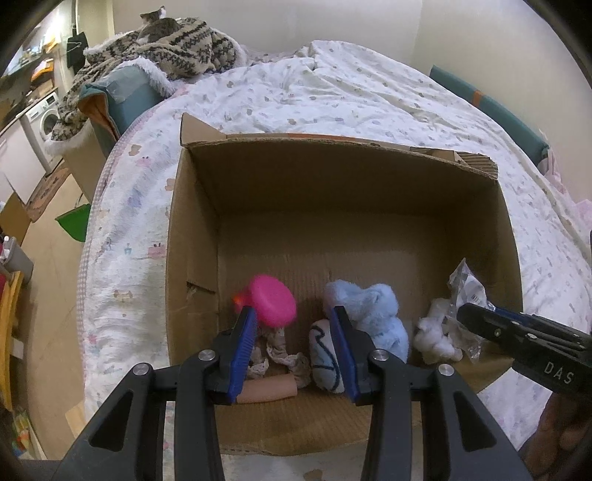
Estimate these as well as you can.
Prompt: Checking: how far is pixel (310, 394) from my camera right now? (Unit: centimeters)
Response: 16.8 centimeters

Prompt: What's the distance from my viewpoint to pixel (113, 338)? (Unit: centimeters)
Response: 17.1 centimeters

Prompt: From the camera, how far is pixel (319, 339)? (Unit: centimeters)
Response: 16.8 centimeters

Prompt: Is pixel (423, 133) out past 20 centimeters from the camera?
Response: yes

